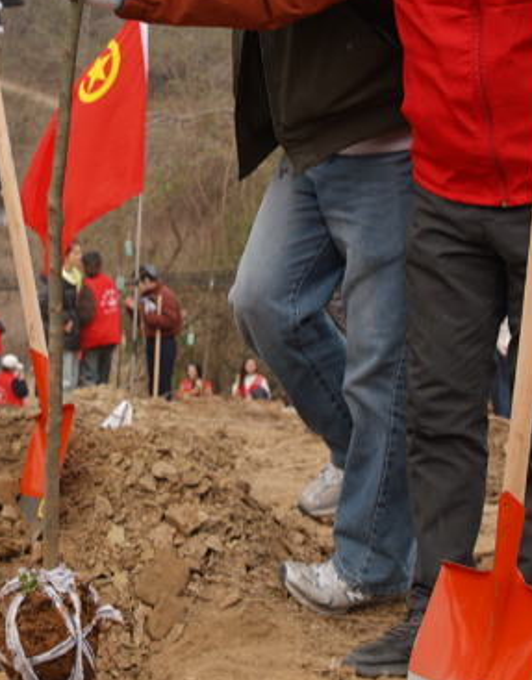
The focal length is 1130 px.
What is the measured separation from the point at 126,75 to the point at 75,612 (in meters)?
3.63

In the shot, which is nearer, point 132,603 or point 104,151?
point 132,603

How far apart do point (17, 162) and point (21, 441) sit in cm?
2281

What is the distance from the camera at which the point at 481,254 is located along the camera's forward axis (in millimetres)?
2704

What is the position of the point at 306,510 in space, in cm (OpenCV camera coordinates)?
(14, 61, 415)

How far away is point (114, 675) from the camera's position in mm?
2898

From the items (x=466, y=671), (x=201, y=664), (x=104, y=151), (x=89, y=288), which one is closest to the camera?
(x=466, y=671)

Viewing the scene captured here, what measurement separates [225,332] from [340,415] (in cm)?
1381

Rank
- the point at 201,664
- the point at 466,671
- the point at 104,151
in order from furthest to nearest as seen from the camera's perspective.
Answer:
the point at 104,151, the point at 201,664, the point at 466,671

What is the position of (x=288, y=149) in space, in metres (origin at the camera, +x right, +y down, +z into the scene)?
(0.06, -0.53, 3.10)

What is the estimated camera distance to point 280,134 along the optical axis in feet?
10.3

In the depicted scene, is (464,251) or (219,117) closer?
(464,251)

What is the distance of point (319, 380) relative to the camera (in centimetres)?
342

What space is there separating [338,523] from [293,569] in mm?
212

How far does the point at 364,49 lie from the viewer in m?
2.95

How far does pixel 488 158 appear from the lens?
8.45 ft

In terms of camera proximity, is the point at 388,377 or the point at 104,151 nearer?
the point at 388,377

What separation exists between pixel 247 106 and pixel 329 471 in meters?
1.47

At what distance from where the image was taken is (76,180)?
17.9 feet

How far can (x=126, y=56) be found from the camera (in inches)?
230

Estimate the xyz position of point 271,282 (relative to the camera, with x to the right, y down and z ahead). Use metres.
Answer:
(0.02, -0.17, 3.25)

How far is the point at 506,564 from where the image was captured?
2514 mm

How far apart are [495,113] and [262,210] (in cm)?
97
